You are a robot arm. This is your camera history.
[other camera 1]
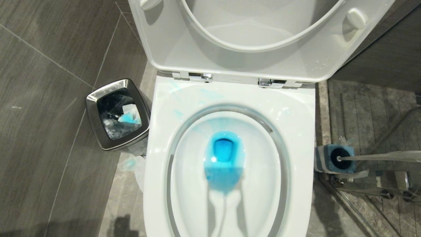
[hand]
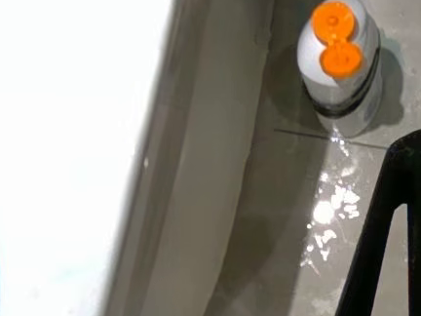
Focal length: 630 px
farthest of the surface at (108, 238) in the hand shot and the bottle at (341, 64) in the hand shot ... bottle at (341, 64) in the hand shot
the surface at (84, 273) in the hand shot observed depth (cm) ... 32.8
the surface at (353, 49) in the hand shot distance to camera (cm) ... 44.3
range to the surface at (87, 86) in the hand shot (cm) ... 33.3
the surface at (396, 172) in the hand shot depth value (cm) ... 11.3
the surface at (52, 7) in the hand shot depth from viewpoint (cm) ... 34.0
